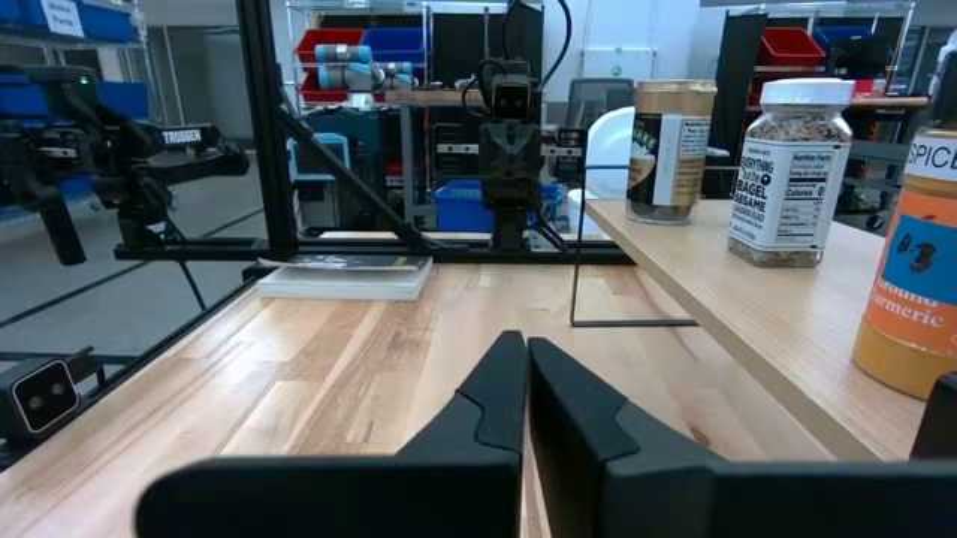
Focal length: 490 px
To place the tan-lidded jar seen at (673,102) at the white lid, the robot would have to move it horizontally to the right in the image.
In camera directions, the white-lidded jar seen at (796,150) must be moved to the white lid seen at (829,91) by 1cm to the right, 3cm up and 1cm back.
